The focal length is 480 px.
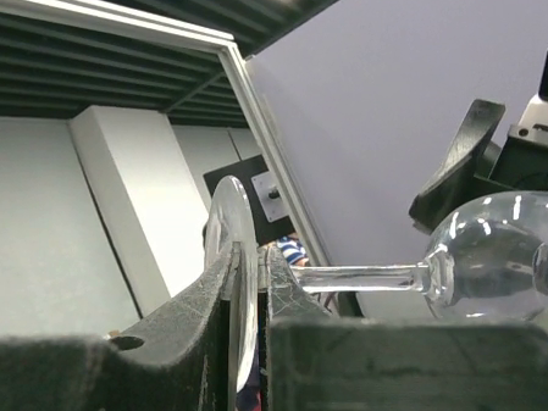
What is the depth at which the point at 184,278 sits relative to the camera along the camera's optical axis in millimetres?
3570

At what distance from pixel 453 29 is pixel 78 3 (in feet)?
1.827

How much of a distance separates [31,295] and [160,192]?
118.6cm

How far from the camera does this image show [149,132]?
3874 mm

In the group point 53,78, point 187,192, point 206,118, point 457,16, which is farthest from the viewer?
point 206,118

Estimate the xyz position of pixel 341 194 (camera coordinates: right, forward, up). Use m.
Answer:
(0.123, 0.884, 0.020)

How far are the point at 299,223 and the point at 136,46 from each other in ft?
8.815

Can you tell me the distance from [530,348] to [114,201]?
371.0 cm

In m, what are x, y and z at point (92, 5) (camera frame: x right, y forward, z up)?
(-0.246, 0.638, 0.270)

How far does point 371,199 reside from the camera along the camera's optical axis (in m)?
0.857

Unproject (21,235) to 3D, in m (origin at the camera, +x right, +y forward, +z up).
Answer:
(-1.620, 3.058, -0.195)

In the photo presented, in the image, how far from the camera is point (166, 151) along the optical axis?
3945 mm

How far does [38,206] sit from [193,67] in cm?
154.0

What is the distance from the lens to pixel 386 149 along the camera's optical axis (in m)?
0.832

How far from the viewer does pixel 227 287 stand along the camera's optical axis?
0.108m

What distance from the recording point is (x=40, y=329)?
115.54 inches

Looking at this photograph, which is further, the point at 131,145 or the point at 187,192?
the point at 187,192

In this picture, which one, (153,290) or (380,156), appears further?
(153,290)

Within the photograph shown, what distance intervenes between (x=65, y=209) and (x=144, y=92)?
111.3 cm

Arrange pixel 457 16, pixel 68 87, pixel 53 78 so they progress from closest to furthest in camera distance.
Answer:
pixel 457 16 → pixel 53 78 → pixel 68 87

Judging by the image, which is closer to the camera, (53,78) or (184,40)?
(184,40)

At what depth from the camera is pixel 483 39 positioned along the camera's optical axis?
73.1 cm

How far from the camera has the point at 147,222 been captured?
11.470 ft
